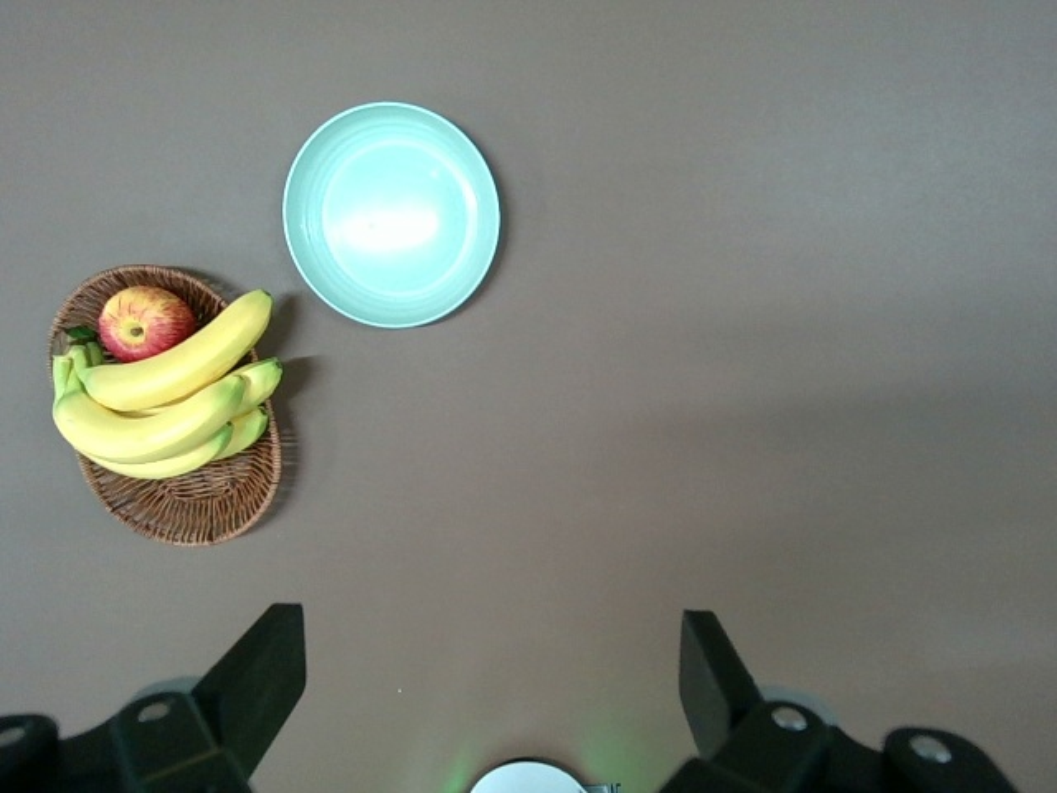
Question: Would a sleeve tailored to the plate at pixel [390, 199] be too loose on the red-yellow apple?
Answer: yes

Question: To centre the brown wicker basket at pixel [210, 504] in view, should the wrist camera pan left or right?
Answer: left

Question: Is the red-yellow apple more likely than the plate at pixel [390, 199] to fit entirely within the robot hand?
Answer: yes

